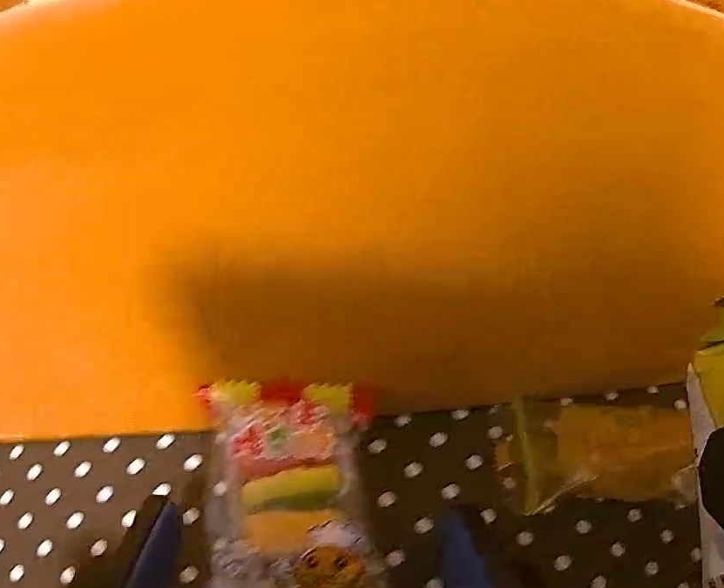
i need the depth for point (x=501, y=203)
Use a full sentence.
Measured from the camera, point (x=501, y=203) is 4.3in away.
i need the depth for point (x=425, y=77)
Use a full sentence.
Measured from the camera, point (x=425, y=77) is 3.5in away.
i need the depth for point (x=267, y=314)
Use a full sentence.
Measured from the camera, point (x=267, y=314) is 4.8in away.
